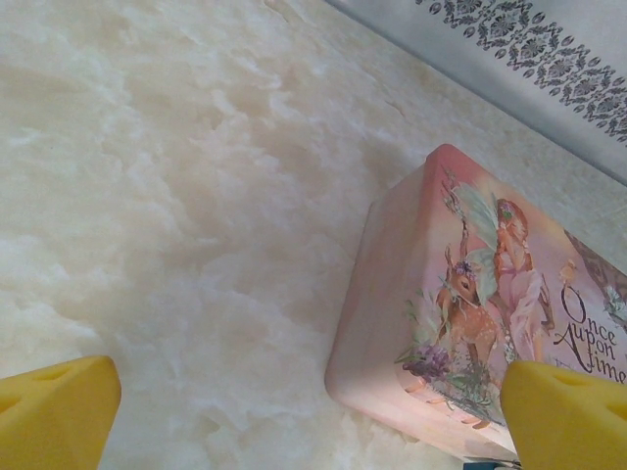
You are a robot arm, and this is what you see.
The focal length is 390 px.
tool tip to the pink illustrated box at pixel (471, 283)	16 cm.
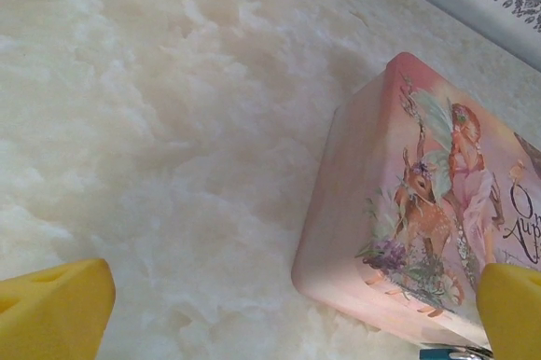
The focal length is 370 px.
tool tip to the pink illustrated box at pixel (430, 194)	15 cm.
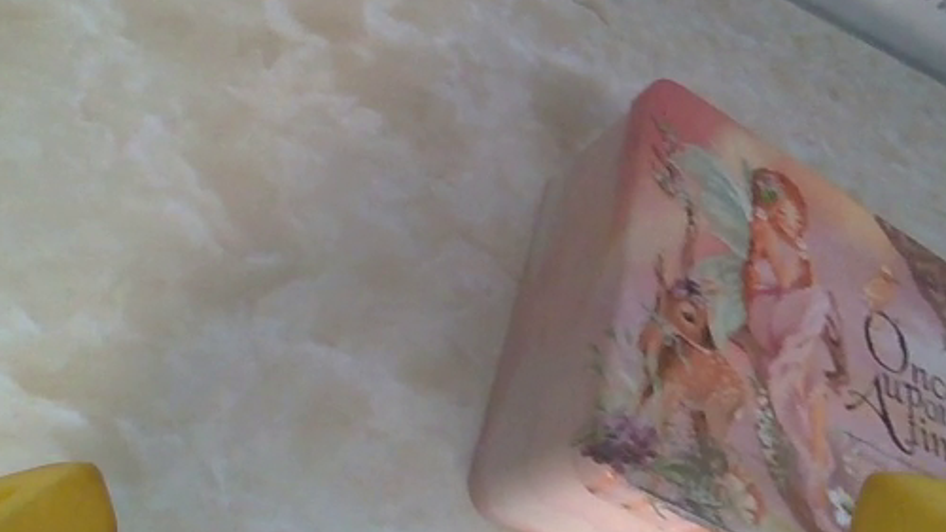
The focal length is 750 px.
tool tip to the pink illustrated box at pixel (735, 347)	19 cm.
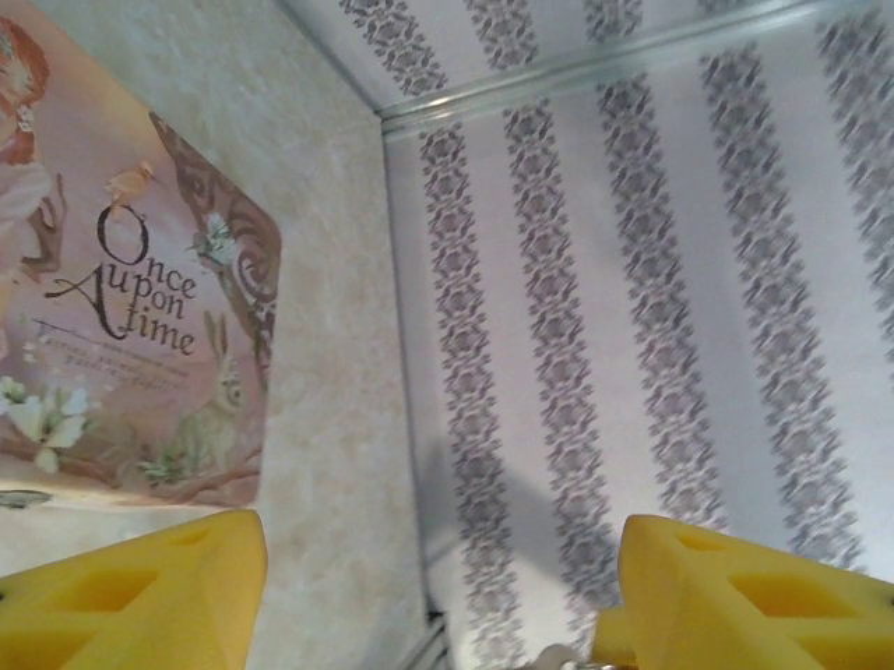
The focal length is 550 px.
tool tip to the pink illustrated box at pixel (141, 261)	21 cm.
